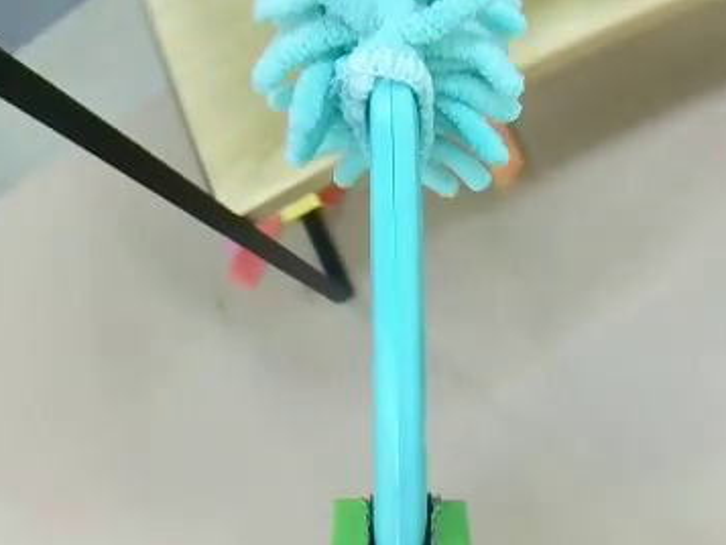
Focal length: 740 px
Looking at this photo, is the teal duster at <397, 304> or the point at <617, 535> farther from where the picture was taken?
the point at <617, 535>

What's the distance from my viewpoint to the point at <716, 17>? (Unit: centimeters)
around 41.5 centimeters

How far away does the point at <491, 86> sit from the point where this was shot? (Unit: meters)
around 0.160 meters

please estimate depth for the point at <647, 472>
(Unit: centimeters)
around 37.0 centimeters

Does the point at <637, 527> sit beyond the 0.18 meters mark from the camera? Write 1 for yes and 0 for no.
1

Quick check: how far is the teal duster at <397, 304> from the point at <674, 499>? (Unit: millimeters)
around 304 millimeters

